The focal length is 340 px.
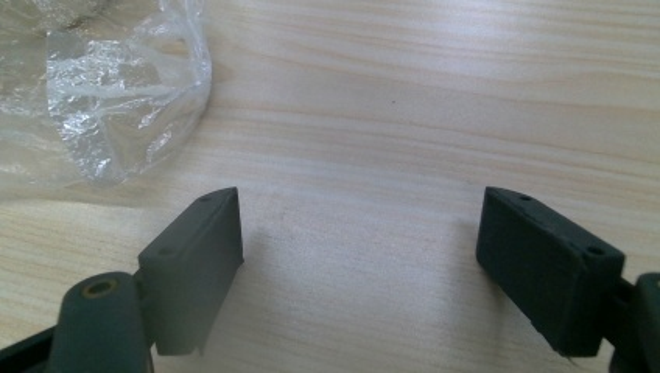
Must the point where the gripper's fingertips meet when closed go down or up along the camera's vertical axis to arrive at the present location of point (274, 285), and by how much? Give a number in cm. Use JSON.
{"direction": "down", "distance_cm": 2.5}

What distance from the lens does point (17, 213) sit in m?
0.12

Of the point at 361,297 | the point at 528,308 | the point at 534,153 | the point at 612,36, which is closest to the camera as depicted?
the point at 528,308

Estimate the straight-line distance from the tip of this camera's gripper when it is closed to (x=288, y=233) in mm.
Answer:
25

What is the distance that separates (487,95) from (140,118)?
13.1cm

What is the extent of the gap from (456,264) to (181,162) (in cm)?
10.5

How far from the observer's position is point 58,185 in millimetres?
119

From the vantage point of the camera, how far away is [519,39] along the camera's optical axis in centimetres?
15.0

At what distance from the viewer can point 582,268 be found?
0.201ft

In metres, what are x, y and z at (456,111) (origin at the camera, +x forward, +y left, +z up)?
(0.135, -0.051, 0.030)

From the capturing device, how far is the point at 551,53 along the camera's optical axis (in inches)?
5.75

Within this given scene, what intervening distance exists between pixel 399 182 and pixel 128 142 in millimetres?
94

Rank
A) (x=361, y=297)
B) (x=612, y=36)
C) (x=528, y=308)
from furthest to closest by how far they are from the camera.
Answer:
(x=612, y=36)
(x=361, y=297)
(x=528, y=308)

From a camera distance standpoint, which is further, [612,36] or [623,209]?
[612,36]

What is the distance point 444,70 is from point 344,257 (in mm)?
91

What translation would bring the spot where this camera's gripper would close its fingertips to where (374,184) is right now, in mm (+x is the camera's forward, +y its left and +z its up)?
(10, -7, 7)

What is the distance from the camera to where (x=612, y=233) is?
0.369ft

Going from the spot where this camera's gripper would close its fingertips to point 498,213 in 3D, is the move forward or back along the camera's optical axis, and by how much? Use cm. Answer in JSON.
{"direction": "back", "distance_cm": 2.9}

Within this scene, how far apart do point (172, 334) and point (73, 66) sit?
9.9 centimetres

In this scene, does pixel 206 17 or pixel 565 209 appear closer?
pixel 565 209

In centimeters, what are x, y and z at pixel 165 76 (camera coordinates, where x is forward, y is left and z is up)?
(12.4, 6.0, 4.0)

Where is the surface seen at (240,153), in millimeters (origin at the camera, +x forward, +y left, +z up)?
(129, 34, 13)

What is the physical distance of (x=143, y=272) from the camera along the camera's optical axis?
0.06 metres

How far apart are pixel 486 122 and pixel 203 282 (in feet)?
0.38

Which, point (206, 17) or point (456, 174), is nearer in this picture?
point (456, 174)

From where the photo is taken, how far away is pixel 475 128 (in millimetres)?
131

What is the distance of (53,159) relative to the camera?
0.387ft
